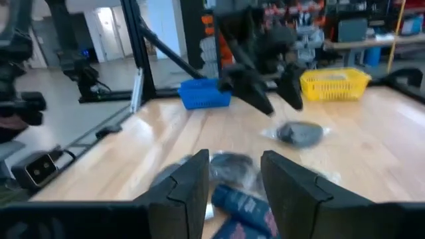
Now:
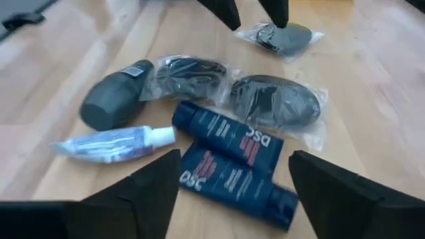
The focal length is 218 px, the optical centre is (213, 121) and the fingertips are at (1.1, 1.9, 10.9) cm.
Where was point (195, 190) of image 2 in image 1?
out of view
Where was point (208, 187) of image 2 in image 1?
out of view
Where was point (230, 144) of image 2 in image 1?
[256, 218]
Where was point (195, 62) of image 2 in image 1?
[228, 156]
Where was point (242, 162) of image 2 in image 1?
[266, 233]
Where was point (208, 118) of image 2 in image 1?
[238, 197]
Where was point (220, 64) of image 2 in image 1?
[247, 157]
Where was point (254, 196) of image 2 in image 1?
out of view
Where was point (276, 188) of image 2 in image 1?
out of view
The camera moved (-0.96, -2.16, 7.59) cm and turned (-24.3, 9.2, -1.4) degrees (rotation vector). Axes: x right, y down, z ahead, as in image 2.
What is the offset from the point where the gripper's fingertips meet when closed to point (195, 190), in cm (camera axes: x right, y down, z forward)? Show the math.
Match in image 1: out of view, so can't triangulate
Estimated depth: about 17.0 cm
Right of the camera = (x - centre x) * depth / focal length = (195 - 213) * 17.0 / 218 = -1.4 cm
Down from the camera = (y - centre y) * depth / focal length = (190 - 121) * 17.0 / 218 = 5.4 cm
From the fingertips = (right, down, depth) - fingertips = (-1.4, 5.4, 17.0) - (1.1, 1.9, 10.9) = (-2.5, 3.5, 6.1) cm
Would the fingertips close on that exact spot? no
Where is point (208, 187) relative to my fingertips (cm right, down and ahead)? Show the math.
Match in image 1: out of view, so can't triangulate
Estimated depth: about 16.7 cm
Right of the camera = (x - centre x) * depth / focal length = (208 - 213) * 16.7 / 218 = -0.4 cm
Down from the camera = (y - centre y) * depth / focal length = (187 - 121) * 16.7 / 218 = 5.1 cm
From the fingertips = (right, down, depth) - fingertips = (-0.4, 5.1, 16.7) - (1.1, 1.9, 10.9) = (-1.5, 3.2, 5.8) cm
Would the fingertips close on that exact spot? no
